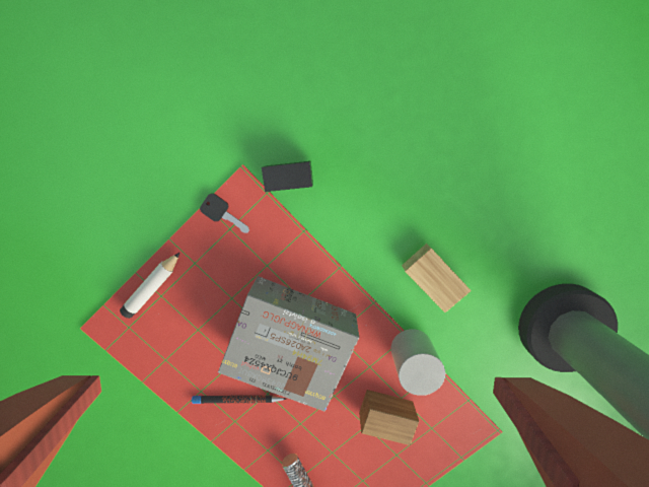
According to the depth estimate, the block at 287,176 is 381 millimetres from the camera.
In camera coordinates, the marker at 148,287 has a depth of 417 millimetres.
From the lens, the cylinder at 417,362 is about 391 millimetres away.
